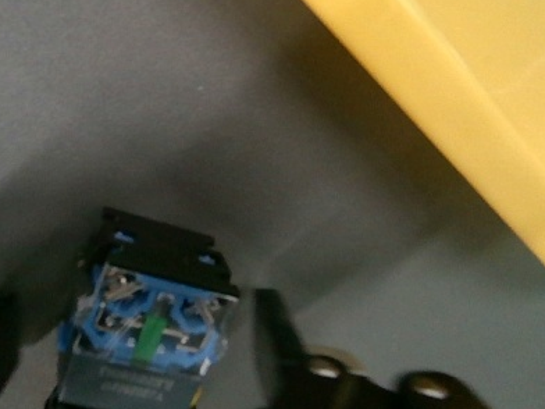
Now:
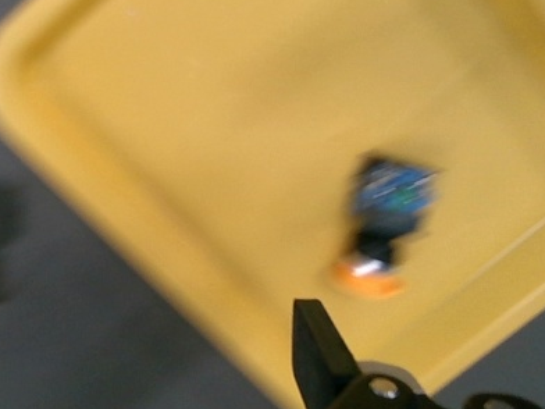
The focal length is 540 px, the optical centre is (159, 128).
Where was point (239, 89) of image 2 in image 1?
out of view
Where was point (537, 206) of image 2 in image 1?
out of view
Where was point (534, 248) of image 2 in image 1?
out of view
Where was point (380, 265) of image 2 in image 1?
out of view
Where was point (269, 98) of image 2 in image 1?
out of view
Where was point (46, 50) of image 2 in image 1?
out of view
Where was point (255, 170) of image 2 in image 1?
out of view
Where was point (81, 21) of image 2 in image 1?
out of view
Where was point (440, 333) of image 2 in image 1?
out of view
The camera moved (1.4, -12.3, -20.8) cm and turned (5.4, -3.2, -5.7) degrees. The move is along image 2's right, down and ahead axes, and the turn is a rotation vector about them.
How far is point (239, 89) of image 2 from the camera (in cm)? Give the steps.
In image 1: out of view, so can't triangulate
Depth by eye ≈ 30.7 cm
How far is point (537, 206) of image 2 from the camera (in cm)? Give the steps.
In image 1: out of view, so can't triangulate
Depth by eye ≈ 33.6 cm
